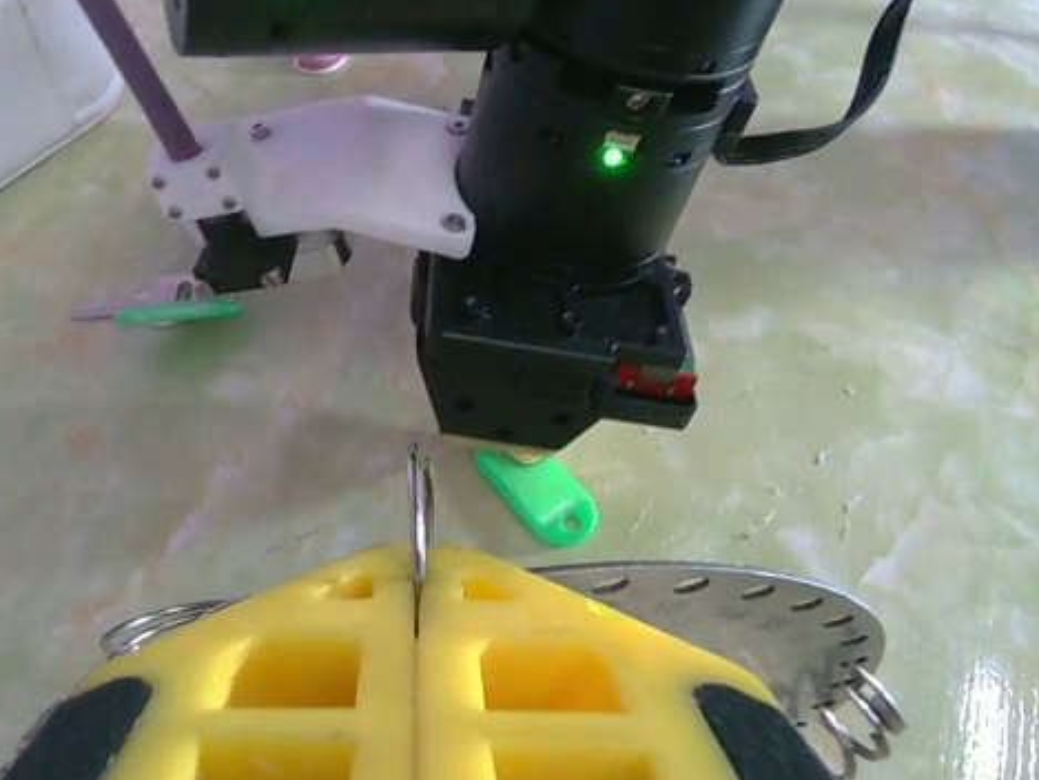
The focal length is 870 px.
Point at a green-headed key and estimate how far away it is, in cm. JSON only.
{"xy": [537, 497], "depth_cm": 27.0}
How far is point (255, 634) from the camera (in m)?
0.071
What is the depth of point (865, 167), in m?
0.373
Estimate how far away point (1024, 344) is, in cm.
30.6
